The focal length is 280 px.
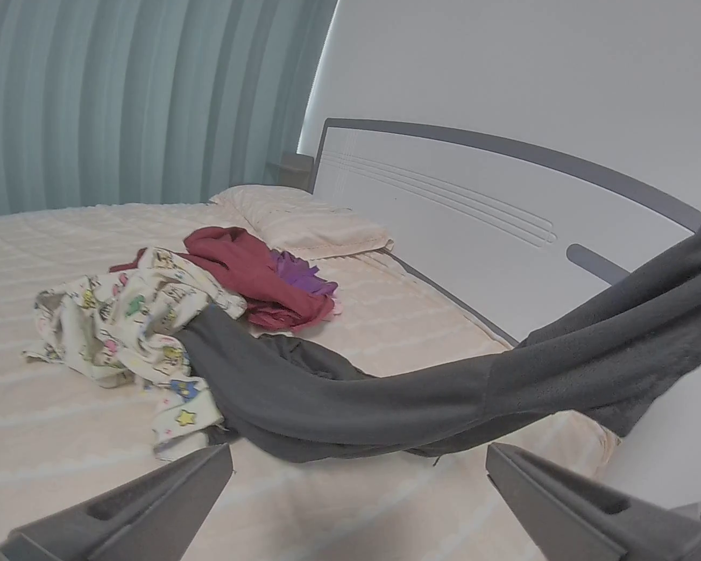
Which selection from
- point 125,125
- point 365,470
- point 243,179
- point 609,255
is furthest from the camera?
point 243,179

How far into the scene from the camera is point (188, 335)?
12.72 inches

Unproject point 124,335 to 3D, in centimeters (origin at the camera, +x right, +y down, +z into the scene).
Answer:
(-27.7, 6.0, 27.9)

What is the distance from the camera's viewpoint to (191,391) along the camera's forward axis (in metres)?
0.28

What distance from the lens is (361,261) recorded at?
0.90 meters

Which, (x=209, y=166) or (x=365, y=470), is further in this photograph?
(x=209, y=166)

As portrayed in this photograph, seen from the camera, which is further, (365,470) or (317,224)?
(317,224)

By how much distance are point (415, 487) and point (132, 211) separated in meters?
1.17

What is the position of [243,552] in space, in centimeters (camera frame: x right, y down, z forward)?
(-9.6, 23.3, 16.6)

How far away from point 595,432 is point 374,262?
742 millimetres

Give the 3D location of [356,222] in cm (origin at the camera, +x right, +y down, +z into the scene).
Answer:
(2.1, -18.9, 91.3)

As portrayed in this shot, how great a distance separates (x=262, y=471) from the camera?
0.805ft

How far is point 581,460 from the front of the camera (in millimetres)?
318

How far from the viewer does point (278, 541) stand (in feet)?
0.60

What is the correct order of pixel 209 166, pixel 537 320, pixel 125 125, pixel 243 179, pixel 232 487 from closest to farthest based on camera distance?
pixel 232 487 < pixel 537 320 < pixel 125 125 < pixel 209 166 < pixel 243 179

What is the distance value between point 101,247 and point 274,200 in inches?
23.67

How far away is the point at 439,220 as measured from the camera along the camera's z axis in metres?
0.78

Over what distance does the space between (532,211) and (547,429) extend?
0.46 metres

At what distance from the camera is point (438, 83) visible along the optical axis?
30.08 inches

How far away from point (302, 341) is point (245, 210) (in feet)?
2.27

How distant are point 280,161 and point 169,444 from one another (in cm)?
162.7

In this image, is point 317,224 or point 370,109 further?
point 370,109

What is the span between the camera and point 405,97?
0.88 m
